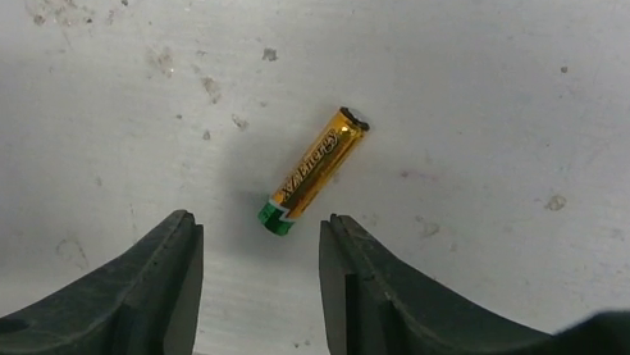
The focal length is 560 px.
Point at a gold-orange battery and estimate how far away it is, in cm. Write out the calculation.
Pixel: (341, 136)
Opposite edges: (269, 228), (358, 114)
Size in pixels = √((358 - 269)² + (228 - 114)²) = 145 px
True size ≈ 4.3 cm
Distance from the camera = focal length · true size / size in pixels = 560 · 4.3 / 145 = 16.6 cm
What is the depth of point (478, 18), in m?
0.152
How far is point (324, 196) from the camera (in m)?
0.172
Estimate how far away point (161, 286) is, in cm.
9.5
